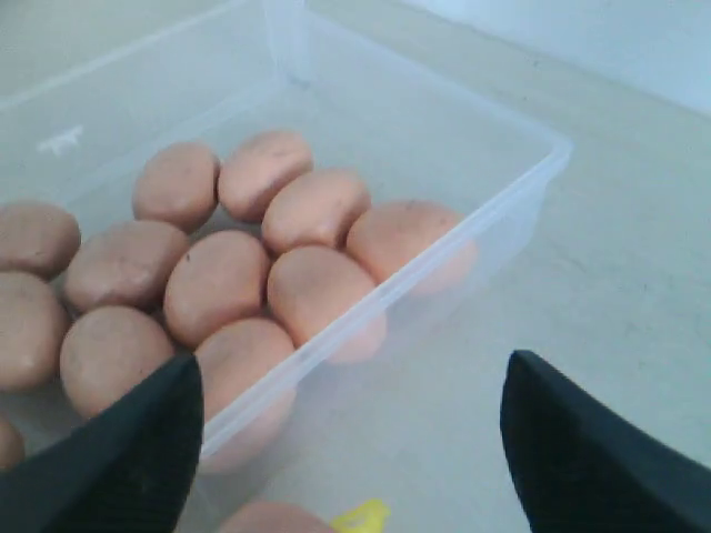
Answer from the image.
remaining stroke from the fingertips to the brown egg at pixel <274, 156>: 0.18m
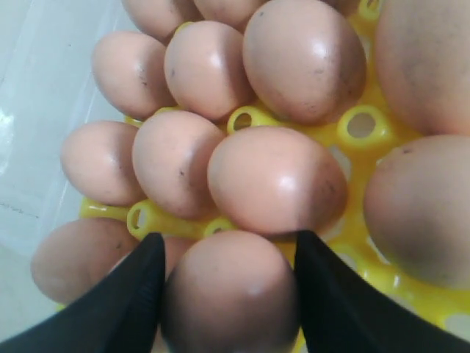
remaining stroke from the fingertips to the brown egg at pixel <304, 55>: 0.02m
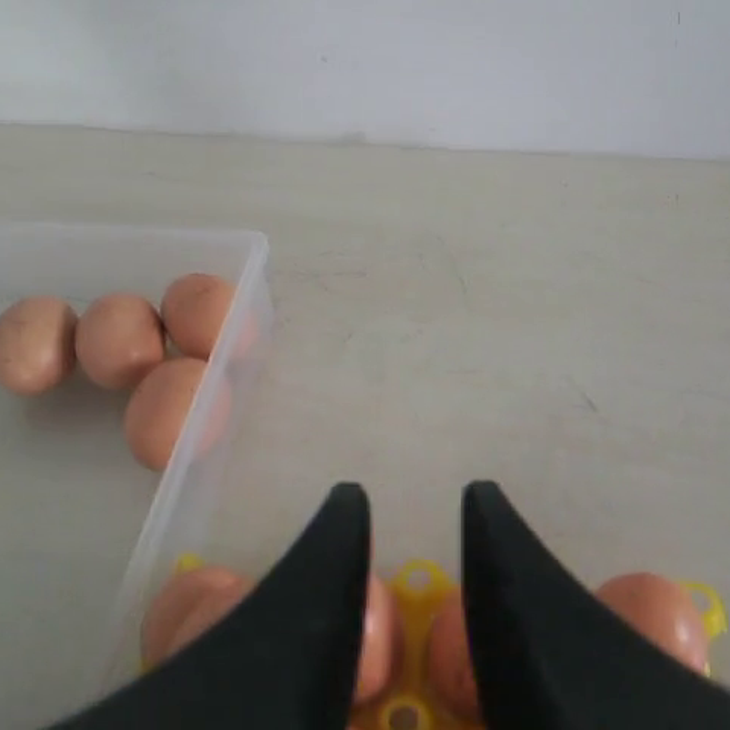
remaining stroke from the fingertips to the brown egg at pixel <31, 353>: 0.24m
